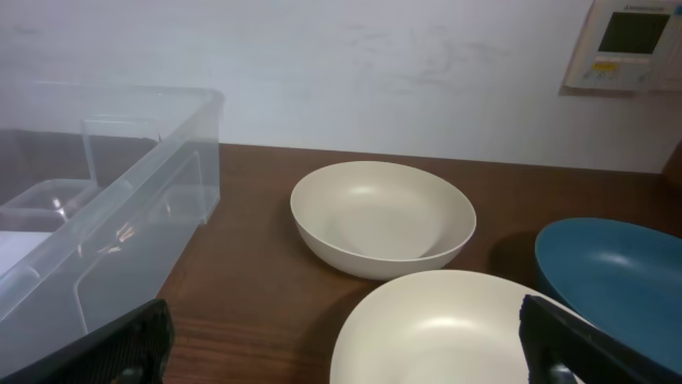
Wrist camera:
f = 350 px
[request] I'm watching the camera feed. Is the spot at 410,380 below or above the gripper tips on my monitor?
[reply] Below
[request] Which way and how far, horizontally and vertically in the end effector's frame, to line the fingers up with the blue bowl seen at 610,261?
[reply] Right: 29.7 cm; down: 15.6 cm
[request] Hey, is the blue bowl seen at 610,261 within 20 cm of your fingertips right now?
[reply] Nope
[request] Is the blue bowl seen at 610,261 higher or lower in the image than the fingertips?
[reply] Higher
